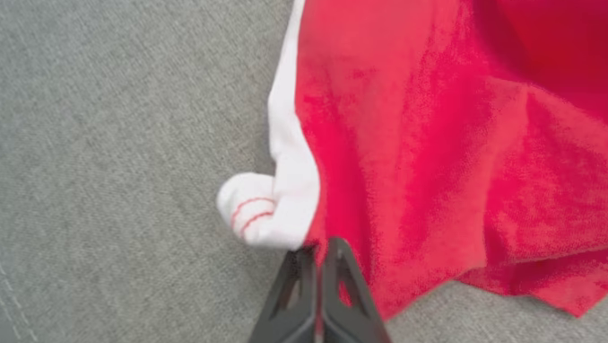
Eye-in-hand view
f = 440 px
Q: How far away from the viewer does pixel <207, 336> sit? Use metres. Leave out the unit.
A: 0.130
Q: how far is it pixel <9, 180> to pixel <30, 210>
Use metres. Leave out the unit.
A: 0.015
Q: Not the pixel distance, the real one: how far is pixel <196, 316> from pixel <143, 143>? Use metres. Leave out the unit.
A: 0.063
